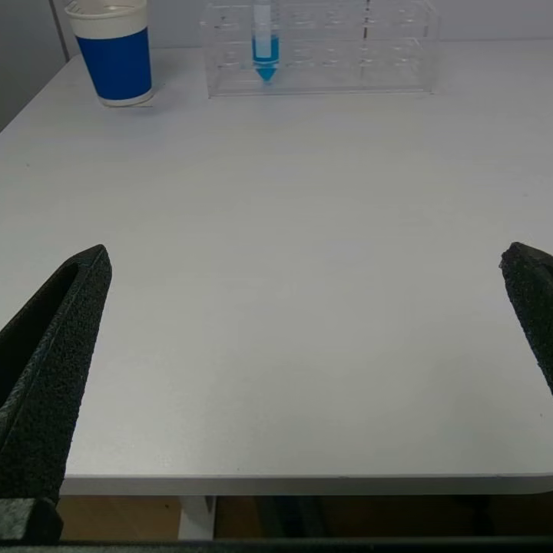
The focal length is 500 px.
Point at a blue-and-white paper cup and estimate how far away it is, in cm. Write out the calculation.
Pixel: (113, 51)
Opposite edges: (81, 54), (149, 50)
Apparent size = sqrt((149 - 81)^2 + (54 - 50)^2) = 68 px
Physical size ≈ 6.8 cm
Distance = focal length * physical size / apparent size = 500 * 6.8 / 68 = 50.0 cm
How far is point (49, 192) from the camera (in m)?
0.411
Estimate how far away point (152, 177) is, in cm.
42.2
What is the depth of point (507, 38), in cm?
66.7
